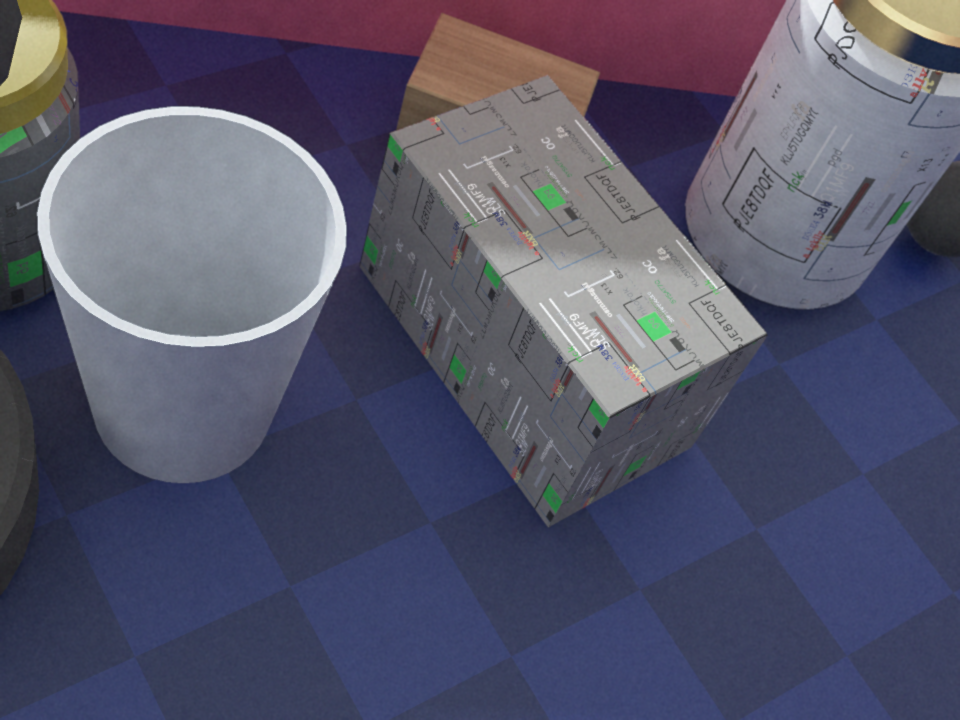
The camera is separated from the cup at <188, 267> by 463mm.
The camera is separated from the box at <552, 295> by 439mm.
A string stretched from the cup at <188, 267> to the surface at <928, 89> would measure 249mm.
